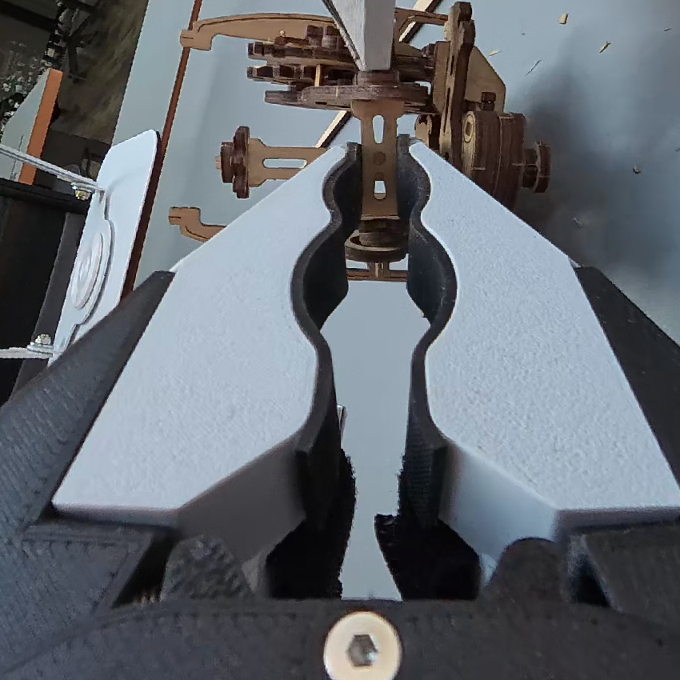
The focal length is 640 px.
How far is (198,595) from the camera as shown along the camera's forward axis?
0.210 ft

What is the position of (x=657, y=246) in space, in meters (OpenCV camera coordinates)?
(0.071, -0.022, 0.138)

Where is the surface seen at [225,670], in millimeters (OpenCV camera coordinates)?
(-8, 24, 57)

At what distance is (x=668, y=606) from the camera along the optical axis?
61 mm

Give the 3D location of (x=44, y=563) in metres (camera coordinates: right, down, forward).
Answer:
(-0.027, 0.019, 0.068)

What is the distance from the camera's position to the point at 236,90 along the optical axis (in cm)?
36.0

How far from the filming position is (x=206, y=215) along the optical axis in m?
0.365

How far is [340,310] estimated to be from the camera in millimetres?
238

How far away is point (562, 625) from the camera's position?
57 millimetres

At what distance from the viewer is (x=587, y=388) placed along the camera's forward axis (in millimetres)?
78

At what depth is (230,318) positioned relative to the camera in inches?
3.53

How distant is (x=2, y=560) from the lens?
68 mm
